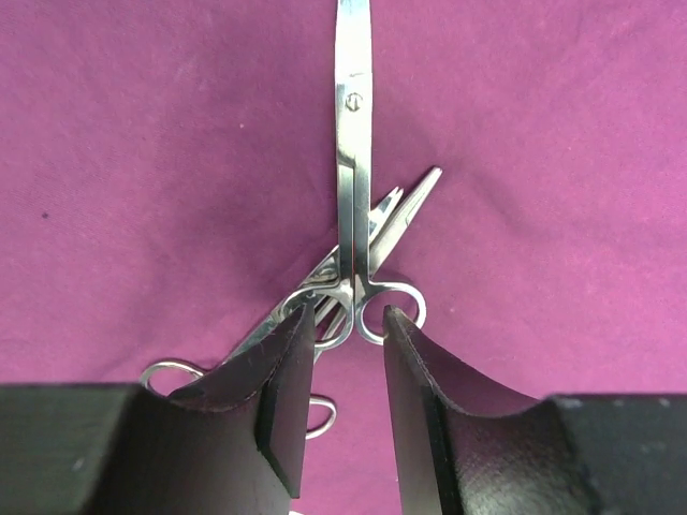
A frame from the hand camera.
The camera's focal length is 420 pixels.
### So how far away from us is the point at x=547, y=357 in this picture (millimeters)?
189 millimeters

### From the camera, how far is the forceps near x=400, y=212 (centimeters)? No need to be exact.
14 centimeters

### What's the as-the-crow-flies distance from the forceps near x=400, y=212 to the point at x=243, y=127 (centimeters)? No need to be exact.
6 centimeters

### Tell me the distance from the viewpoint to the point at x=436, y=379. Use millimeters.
82 millimeters

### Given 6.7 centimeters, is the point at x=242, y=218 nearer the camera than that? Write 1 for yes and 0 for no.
0

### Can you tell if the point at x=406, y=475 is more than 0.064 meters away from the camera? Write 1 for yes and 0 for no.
1

